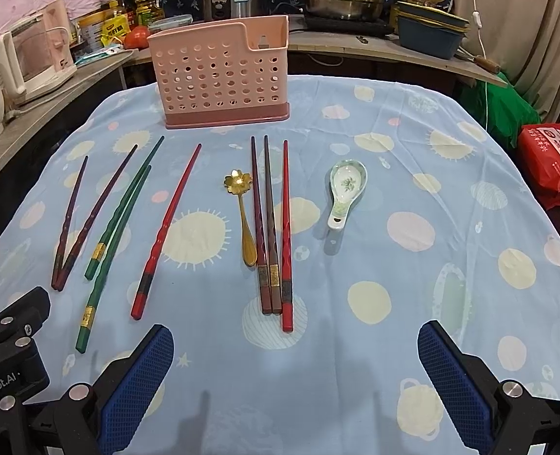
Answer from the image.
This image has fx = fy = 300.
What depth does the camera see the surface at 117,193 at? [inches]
Roughly 12.4 inches.
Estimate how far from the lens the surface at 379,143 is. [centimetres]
Roughly 35.7 centimetres.
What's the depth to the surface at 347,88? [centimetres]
Roughly 46.3 centimetres.
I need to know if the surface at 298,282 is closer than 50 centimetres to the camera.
Yes.
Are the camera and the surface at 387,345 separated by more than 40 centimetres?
No.
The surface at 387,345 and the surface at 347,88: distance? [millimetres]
Roughly 422 millimetres.
